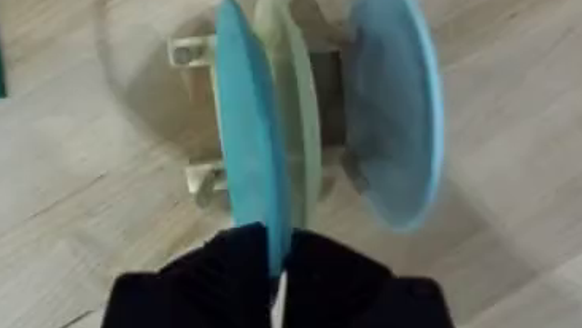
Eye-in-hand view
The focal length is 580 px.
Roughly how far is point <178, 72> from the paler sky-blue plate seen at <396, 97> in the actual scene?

Approximately 5.2 inches.

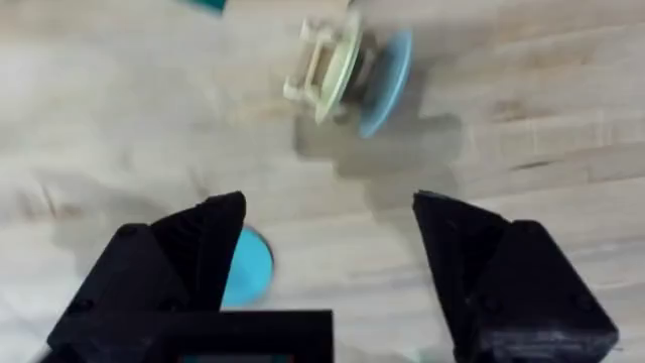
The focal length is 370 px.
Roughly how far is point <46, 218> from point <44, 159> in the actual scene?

Approximately 3.0 inches.

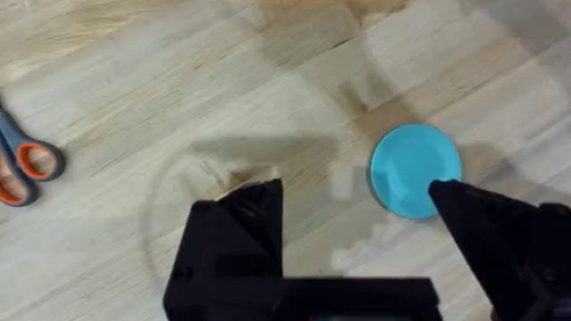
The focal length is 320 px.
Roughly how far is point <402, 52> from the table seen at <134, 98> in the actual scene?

Approximately 13.1 inches.

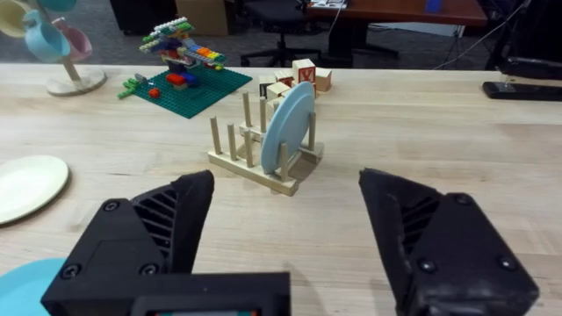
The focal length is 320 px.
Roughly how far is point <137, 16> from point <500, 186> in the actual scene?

Approximately 128.7 inches.

